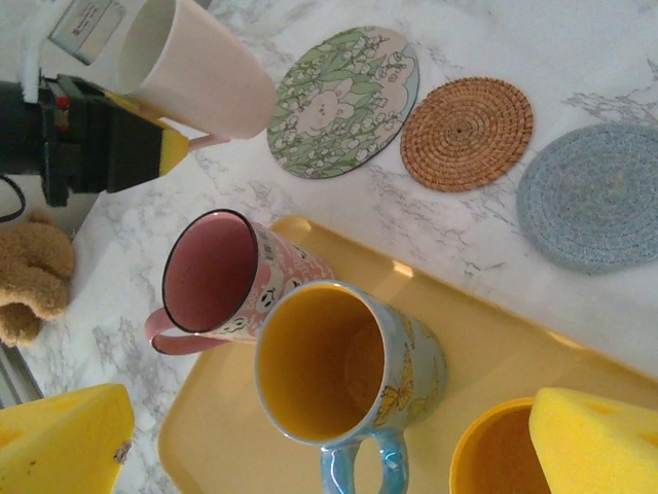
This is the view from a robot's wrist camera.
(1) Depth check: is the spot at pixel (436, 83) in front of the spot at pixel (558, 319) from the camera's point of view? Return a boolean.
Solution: False
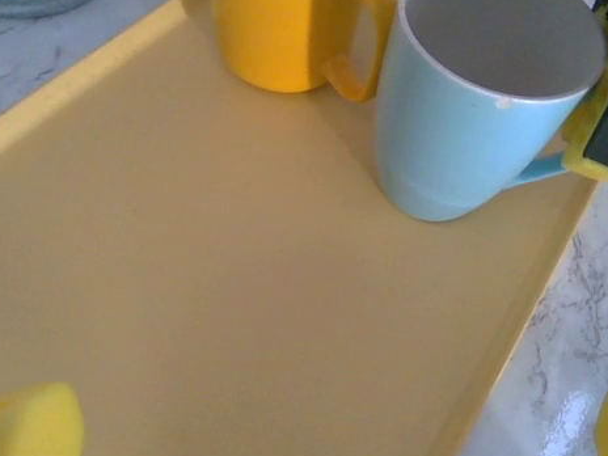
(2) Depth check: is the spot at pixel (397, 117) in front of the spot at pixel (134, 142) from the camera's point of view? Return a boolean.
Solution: True
